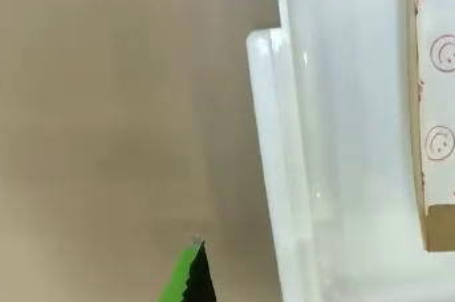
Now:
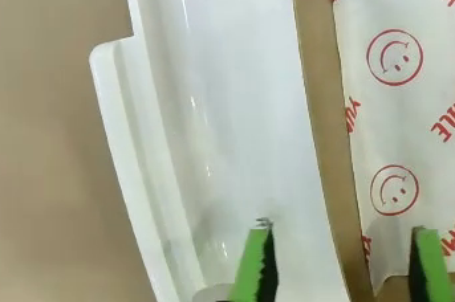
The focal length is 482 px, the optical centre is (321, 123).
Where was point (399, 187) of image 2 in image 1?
[443, 141]
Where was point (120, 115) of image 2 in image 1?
[266, 80]
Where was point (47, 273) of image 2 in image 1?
[146, 212]
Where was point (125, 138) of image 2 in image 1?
[267, 97]
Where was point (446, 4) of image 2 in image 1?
out of view
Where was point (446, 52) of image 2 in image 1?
out of view
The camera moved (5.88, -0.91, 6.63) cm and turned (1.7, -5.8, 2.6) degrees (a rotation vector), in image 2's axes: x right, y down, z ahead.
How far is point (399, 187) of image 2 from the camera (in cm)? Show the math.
Match in image 1: (443, 141)
Lens distortion: small
Corrected for the turn = (443, 141) rotated by (-1.7, 5.8, -2.6) degrees = (498, 149)
Parallax in x = 498 − 399 = 99 px
Pixels from centre = 498 − 321 = 177 px
Depth = (focal length × move right − pixels from centre × move ahead) ÷ parallax = (482 × 5.88 − 177 × 6.63) ÷ 99 = (2834.16 − 1173.51) ÷ 99 = 1660.65 ÷ 99 = 16.8 cm
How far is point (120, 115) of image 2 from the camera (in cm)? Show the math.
Match in image 1: (266, 80)
Lens distortion: too large to triangulate
Depth by eye ≈ 14.0 cm
